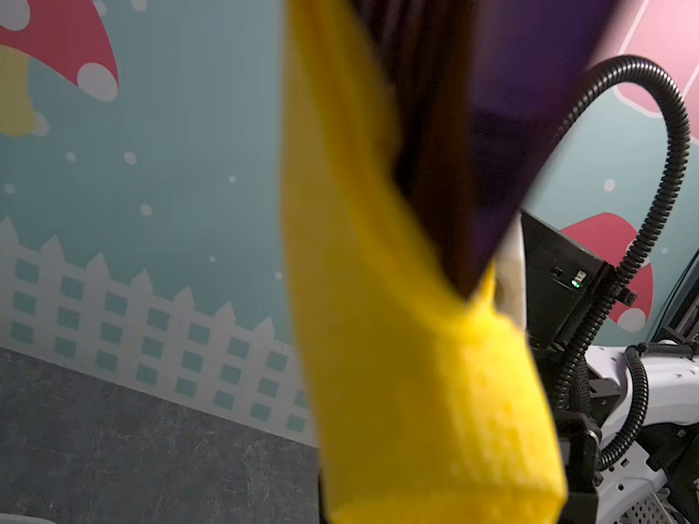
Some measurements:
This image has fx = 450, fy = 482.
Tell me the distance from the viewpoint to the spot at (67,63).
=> About 647 mm
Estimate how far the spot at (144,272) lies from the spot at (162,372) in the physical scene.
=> About 157 mm
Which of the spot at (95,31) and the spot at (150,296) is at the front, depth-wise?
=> The spot at (95,31)
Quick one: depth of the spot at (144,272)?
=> About 722 mm
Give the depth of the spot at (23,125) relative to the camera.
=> About 679 mm
